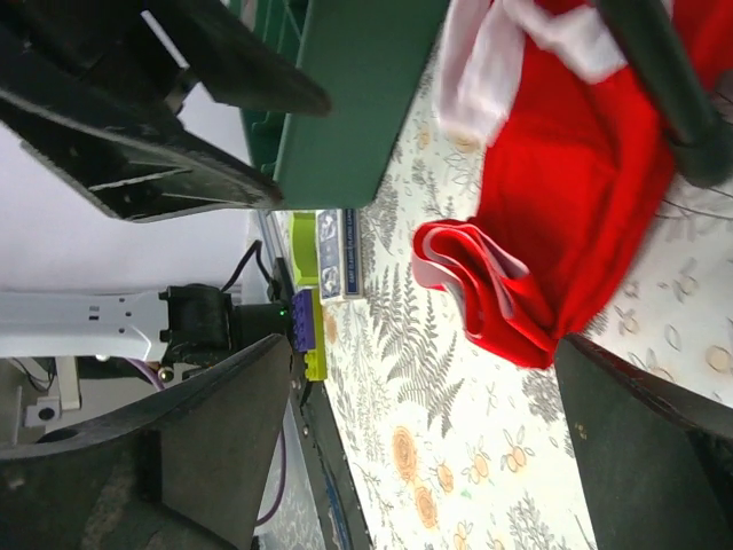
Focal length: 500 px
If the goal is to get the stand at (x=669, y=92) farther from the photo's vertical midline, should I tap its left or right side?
left
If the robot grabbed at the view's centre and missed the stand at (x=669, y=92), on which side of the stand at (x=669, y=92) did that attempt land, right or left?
left
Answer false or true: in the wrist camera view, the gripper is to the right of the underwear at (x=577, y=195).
false
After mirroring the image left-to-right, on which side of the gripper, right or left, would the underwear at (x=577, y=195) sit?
left
